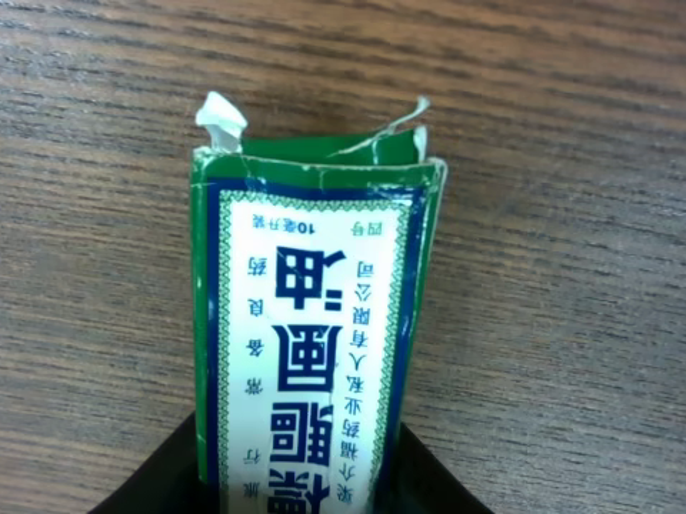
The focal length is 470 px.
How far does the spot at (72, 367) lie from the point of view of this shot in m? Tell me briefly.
The spot at (72, 367) sits 0.092 m from the camera.
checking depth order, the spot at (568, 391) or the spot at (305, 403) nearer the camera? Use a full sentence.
For the spot at (568, 391) versus the spot at (305, 403), closer to the camera is the spot at (305, 403).
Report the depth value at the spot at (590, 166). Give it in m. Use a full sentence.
The camera is separated from the spot at (590, 166) by 0.086 m.
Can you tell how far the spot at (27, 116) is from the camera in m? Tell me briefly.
The depth of the spot at (27, 116) is 0.079 m.
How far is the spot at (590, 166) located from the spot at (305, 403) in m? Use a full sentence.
The 3D distance between the spot at (590, 166) and the spot at (305, 403) comes to 0.065 m.
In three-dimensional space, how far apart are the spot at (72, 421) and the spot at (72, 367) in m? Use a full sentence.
Measured point to point, the spot at (72, 421) and the spot at (72, 367) are 0.013 m apart.
